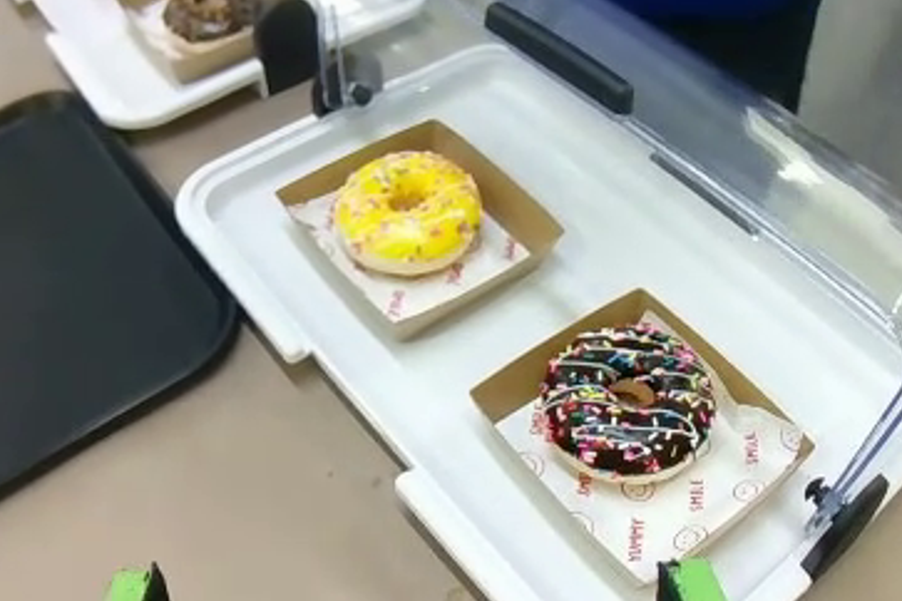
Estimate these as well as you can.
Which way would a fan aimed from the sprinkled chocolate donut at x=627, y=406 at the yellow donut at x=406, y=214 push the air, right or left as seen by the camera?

Left.

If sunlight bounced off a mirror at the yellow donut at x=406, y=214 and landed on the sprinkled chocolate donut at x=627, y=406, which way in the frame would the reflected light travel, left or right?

Right.

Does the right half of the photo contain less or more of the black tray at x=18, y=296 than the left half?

Less.

